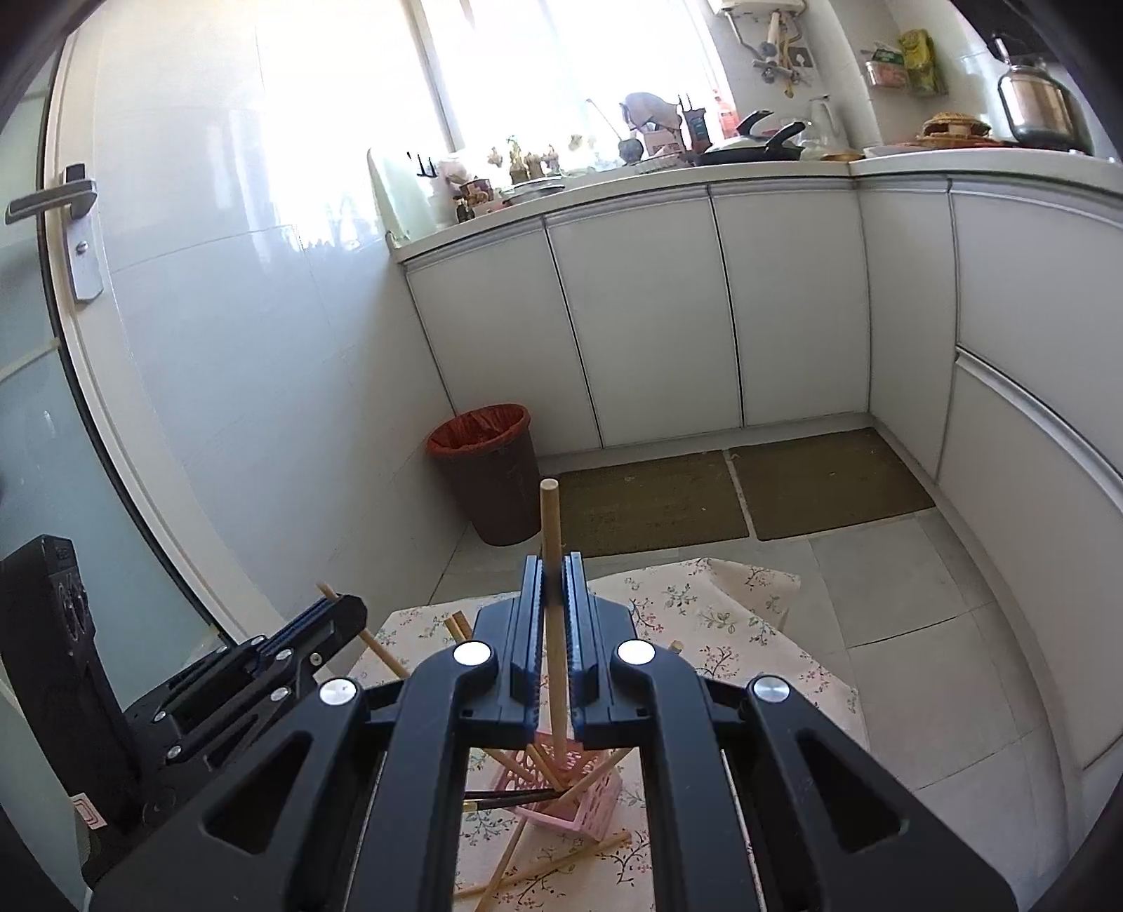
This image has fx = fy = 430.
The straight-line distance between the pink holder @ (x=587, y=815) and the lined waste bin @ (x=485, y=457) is 78 cm.
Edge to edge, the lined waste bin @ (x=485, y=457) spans 22 cm.
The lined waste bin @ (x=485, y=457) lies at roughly 95 cm from the camera.
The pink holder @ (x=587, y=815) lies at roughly 23 cm from the camera.
